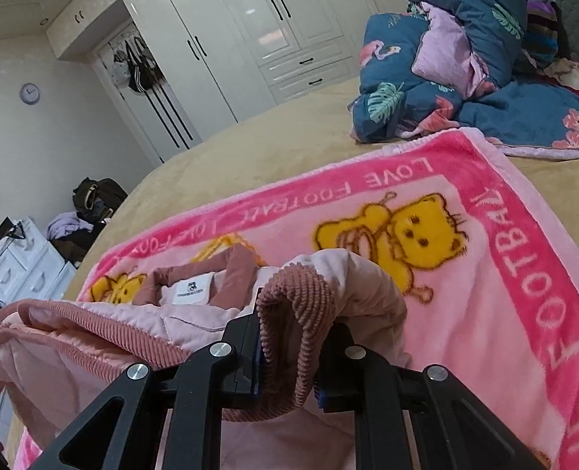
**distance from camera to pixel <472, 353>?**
19.1 centimeters.

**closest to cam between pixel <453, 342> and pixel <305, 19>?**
Pixel <453, 342>.

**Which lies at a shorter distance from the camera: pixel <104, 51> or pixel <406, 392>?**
Pixel <406, 392>.

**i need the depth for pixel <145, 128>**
284.2 centimeters.

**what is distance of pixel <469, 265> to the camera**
25.2 centimeters.

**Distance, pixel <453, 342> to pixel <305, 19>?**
246.2 centimeters.

